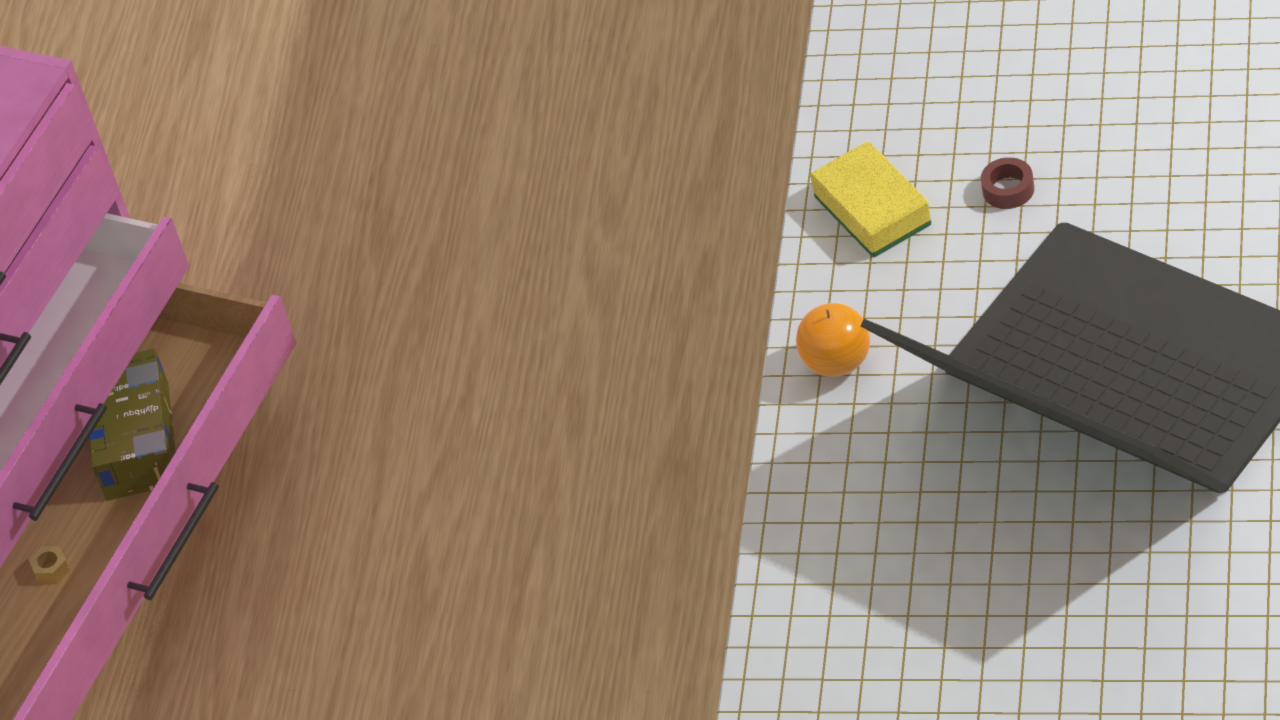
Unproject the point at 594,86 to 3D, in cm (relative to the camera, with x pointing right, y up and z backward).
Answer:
(-5.9, 35.2, -528.7)

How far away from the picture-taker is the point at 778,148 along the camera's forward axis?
5162 millimetres

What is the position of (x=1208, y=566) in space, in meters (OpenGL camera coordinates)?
(0.498, -0.181, -3.598)

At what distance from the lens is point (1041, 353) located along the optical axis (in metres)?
3.772

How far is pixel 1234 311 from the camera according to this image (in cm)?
376.8

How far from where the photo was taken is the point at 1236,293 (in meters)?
3.781

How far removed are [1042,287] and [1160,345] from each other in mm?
134

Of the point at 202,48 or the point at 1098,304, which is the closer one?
the point at 1098,304

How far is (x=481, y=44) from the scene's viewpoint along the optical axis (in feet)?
17.625

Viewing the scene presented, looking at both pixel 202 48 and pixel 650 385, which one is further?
pixel 202 48

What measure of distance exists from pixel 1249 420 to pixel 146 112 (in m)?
2.120

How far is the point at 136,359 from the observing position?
15.907 feet

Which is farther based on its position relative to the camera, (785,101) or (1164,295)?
(785,101)

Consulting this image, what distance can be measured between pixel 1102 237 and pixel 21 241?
4.551ft

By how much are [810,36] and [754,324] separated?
912mm

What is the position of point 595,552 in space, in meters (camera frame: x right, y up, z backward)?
(-0.052, -0.224, -4.783)

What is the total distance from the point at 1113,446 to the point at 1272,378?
157 millimetres

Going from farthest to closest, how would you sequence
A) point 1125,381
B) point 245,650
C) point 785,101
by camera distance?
1. point 785,101
2. point 245,650
3. point 1125,381

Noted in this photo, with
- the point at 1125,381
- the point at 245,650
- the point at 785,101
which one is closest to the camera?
the point at 1125,381

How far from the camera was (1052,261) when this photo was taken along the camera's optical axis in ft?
12.610

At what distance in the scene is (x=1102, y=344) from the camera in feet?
12.356

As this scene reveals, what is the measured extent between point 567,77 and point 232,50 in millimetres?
468

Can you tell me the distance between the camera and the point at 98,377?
4.736 metres
